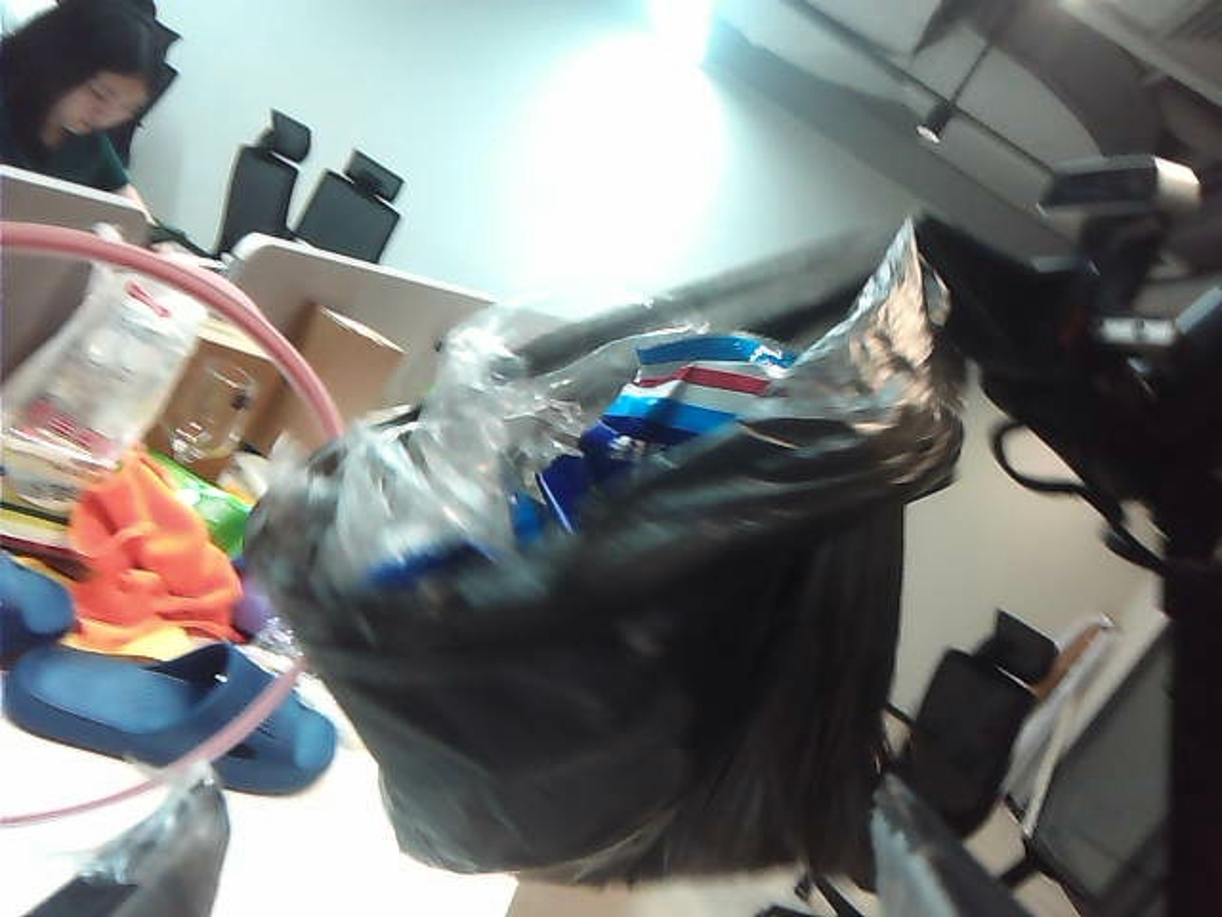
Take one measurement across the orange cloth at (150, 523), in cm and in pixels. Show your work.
Physical size ≈ 17.1 cm
Opposite edges: (145, 456), (158, 628)
Size in pixels = √((158 - 145)² + (628 - 456)²) = 172 px
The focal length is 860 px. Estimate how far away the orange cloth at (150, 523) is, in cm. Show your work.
Depth = focal length × physical size / size in pixels = 860 × 17.1 / 172 = 85.5 cm
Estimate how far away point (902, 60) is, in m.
3.819
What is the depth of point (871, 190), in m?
4.895
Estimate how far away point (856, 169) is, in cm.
488.0
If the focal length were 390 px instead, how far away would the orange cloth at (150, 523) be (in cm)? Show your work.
Depth = focal length × physical size / size in pixels = 390 × 17.1 / 172 = 38.8 cm
